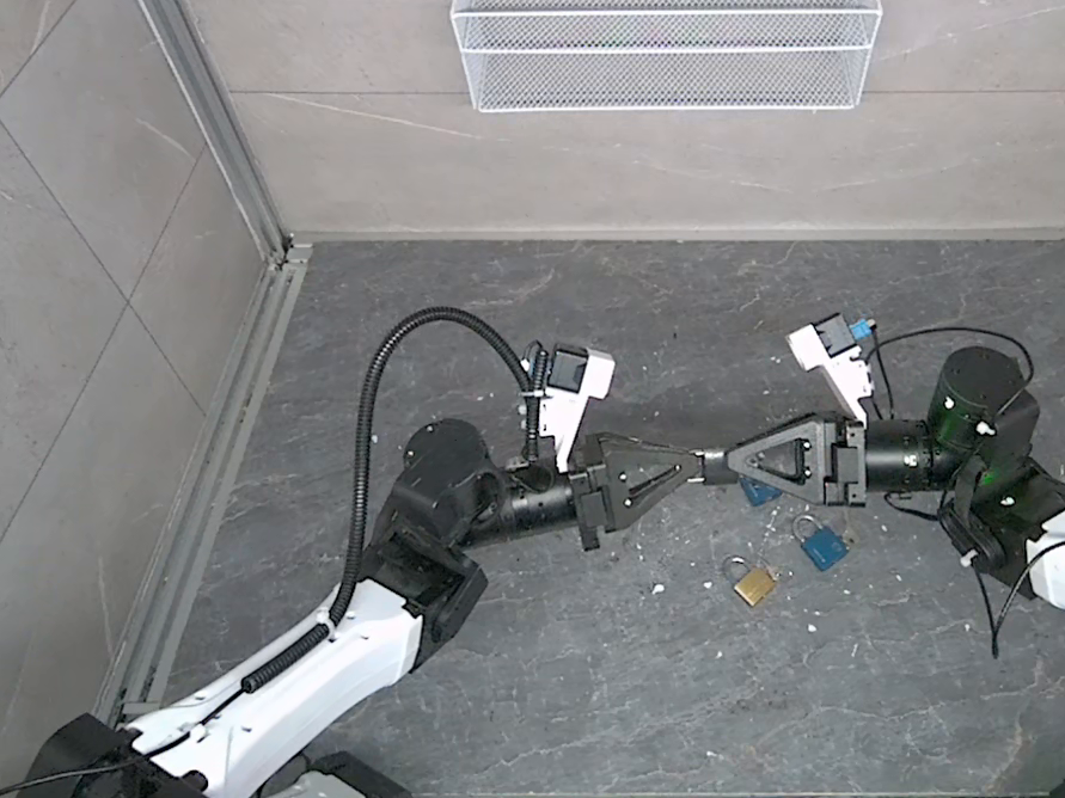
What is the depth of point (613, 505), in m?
0.666
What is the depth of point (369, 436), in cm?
59.6
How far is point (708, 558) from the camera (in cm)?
93.2
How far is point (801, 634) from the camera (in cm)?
87.9
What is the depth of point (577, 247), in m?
1.230
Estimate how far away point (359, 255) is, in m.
1.221
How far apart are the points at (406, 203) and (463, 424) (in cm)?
69.8
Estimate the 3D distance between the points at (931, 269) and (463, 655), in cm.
77.7
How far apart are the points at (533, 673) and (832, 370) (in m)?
0.436
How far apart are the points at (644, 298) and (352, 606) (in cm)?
66.2
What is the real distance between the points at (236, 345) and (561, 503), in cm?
73.7
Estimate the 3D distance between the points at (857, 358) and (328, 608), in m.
0.425
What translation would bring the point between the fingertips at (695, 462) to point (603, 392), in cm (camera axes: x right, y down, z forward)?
-7.1, -6.0, -4.0
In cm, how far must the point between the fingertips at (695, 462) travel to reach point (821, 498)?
10.3
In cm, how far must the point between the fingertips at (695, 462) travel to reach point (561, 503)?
11.3
